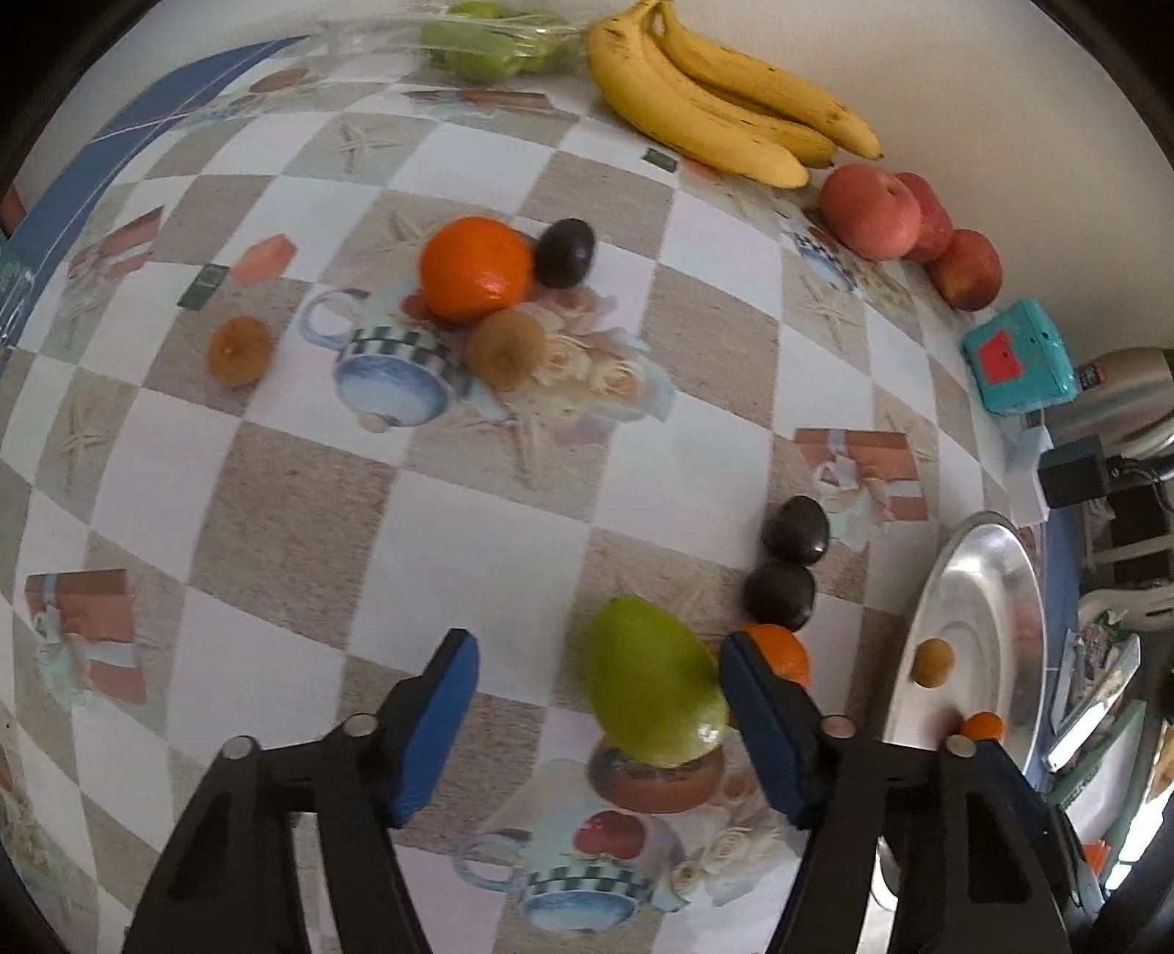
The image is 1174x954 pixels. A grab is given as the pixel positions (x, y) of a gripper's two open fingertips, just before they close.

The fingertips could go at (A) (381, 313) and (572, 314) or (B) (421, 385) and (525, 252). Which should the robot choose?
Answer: A

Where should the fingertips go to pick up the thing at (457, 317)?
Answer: [[360, 324], [588, 303]]

